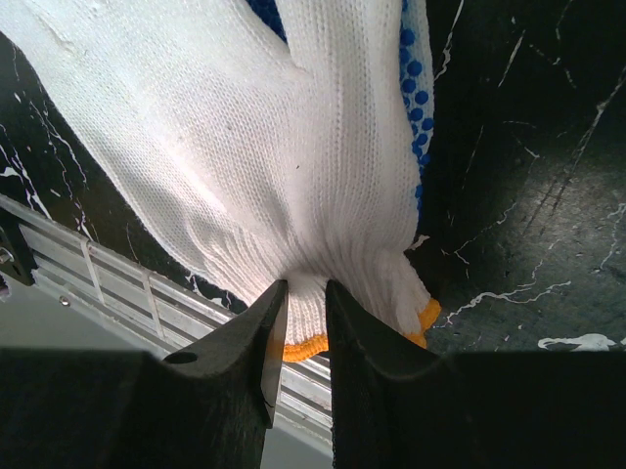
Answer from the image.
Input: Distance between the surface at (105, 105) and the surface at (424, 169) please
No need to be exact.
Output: 4 in.
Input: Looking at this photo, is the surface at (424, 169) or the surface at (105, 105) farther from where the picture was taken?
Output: The surface at (105, 105).
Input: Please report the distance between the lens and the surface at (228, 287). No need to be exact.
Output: 6 in.
